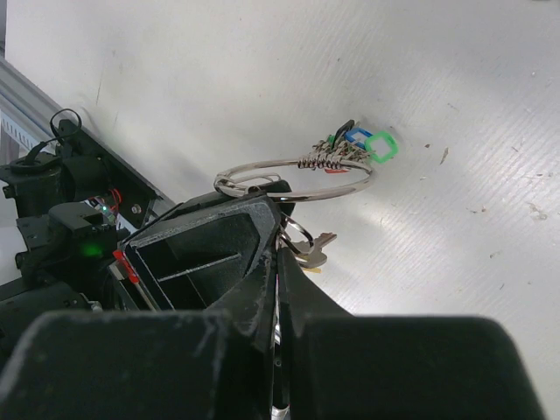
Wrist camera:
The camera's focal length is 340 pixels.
Roughly how far is the spot at (x=70, y=308) from the spot at (x=228, y=228) in the actual scene? (Unit: m) -> 0.150 meters
Estimate, in the real 3D scene, the distance from the spot at (x=68, y=236) to the spot at (x=165, y=173). (Unit: m) -> 0.195 meters
Estimate the camera's range to the spot at (x=487, y=276). (Unit: m) -> 0.304 meters
